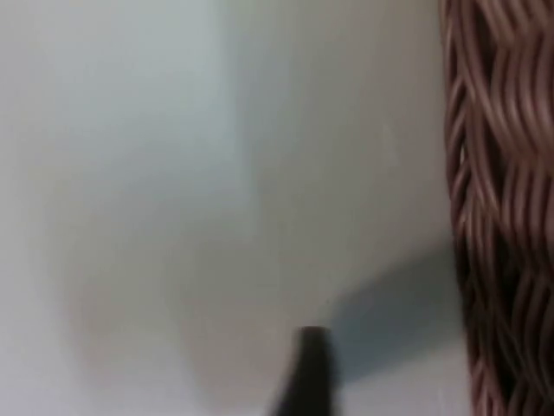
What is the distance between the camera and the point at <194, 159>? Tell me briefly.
In this image, the depth of the point at <194, 159> is roughly 11.5cm.

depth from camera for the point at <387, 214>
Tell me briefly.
The depth of the point at <387, 214> is 13.1cm.

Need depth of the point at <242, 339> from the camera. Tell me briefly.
The point at <242, 339> lies at roughly 12.2cm from the camera.

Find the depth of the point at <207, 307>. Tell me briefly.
In this image, the depth of the point at <207, 307> is roughly 11.9cm.

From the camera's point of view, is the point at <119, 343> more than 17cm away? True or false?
false

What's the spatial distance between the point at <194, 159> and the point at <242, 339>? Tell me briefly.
The distance from the point at <194, 159> to the point at <242, 339> is 4.2cm.

